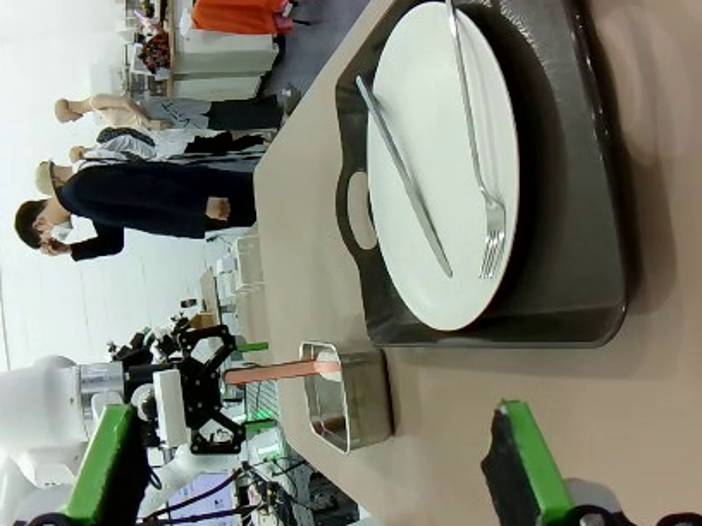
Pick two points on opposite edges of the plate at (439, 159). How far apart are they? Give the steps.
True size ~ 25.5 cm
Edges: (443, 4), (443, 329)
Apparent size = 329 - 4 = 325 px
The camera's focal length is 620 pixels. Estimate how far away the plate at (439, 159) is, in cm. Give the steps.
Depth = focal length * true size / apparent size = 620 * 25.5 / 325 = 48.6 cm
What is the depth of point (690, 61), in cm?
25.8
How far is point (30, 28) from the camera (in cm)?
414.9
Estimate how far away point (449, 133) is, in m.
0.47
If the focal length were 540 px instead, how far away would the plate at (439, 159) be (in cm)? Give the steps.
Depth = focal length * true size / apparent size = 540 * 25.5 / 325 = 42.4 cm
